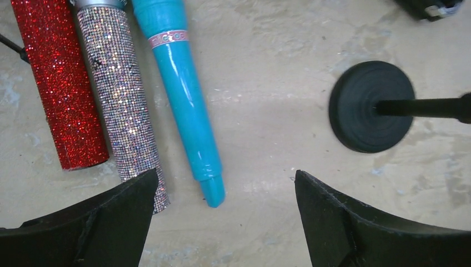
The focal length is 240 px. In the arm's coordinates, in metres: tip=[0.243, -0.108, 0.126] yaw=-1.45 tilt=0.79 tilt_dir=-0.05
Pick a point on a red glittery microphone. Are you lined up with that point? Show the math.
Red glittery microphone: pixel (44, 19)
Where the gripper would land if it went straight down: (214, 153)
Error right in the image ≈ -0.136 m
Error up in the image ≈ 0.112 m
Image right, in the arm's axes = (cos(yaw), sin(yaw)) = (cos(-1.45), sin(-1.45)) = (0.121, -0.993)
Image up, in the arm's axes = (-sin(yaw), cos(yaw)) = (0.993, 0.121)
Move = error right × image right + error up × image up = -0.136 × (0.121, -0.993) + 0.112 × (0.993, 0.121) = (0.095, 0.149) m
New position = tip + move = (0.243, -0.108) + (0.095, 0.149) = (0.338, 0.041) m
Distance to move = √(0.095² + 0.149²) = 0.177 m
Lined up (within 0.02 m)? 0.177 ≥ 0.02, so no
